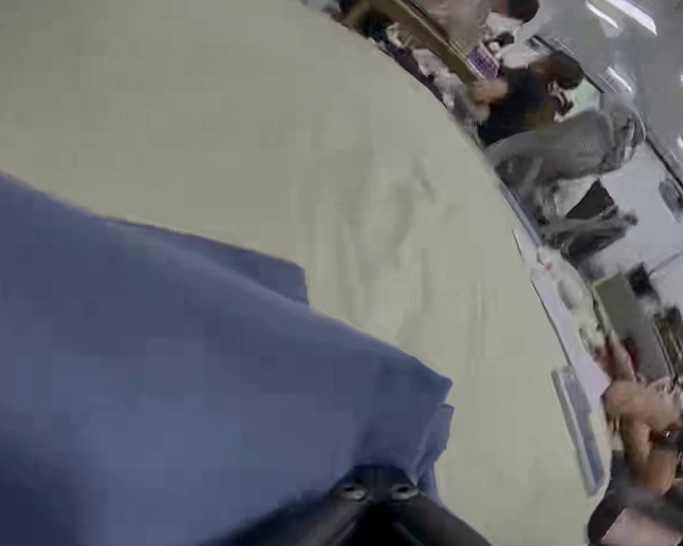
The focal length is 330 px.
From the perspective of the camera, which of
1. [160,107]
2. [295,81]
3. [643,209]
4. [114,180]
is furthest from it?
[643,209]

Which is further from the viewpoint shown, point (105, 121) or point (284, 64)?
point (284, 64)

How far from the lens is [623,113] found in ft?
2.752

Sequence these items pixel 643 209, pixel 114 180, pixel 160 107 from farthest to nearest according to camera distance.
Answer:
1. pixel 643 209
2. pixel 160 107
3. pixel 114 180

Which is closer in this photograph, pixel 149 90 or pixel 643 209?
pixel 149 90

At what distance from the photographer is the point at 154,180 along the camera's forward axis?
0.124 meters

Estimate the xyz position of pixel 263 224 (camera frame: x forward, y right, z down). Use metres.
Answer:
(0.143, -0.034, -0.021)

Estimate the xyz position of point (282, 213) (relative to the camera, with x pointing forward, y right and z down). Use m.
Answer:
(0.155, -0.028, -0.028)

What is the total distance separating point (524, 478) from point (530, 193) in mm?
1309

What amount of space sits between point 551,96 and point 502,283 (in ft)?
4.163

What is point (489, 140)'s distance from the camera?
3.914 ft

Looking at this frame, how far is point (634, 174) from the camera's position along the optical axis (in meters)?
5.309

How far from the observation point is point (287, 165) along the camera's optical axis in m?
0.181

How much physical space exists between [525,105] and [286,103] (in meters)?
1.288

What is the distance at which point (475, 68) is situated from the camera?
155.5cm

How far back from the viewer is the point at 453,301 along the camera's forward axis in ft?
0.806

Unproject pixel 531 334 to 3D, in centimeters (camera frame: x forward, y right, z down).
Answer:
(32.1, 20.8, 6.3)

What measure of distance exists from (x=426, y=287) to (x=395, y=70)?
88.0 cm

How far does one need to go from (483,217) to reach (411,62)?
4.774 meters

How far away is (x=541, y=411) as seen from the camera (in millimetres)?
250

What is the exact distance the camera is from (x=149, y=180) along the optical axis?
0.406 feet

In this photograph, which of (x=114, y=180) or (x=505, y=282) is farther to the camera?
(x=505, y=282)

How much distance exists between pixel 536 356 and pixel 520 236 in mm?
287
